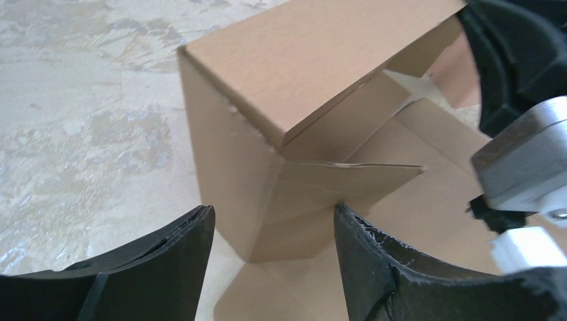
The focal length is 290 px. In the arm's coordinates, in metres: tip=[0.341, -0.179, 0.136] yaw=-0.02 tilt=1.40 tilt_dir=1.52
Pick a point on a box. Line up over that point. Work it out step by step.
Box: pixel (292, 95)
Spot straight below the gripper: (272, 211)
Gap right in the image ≈ -0.002 m
Gap up in the image ≈ 0.022 m
Image right, in the arm's axes = (cos(yaw), sin(yaw)) = (cos(-0.02), sin(-0.02)) = (1.000, -0.020)
Image up, in the arm's axes = (-sin(yaw), cos(yaw)) = (0.020, 1.000)
Move = gap right × image right + gap up × image up = -0.002 × (1.000, -0.020) + 0.022 × (0.020, 1.000) = (-0.002, 0.022) m
New position = tip + move = (0.341, -0.179) + (-0.002, 0.022) = (0.339, -0.157) m
Distance to move = √((-0.002)² + 0.022²) = 0.022 m
Lined up already (within 0.02 m)? 0.022 ≥ 0.02, so no
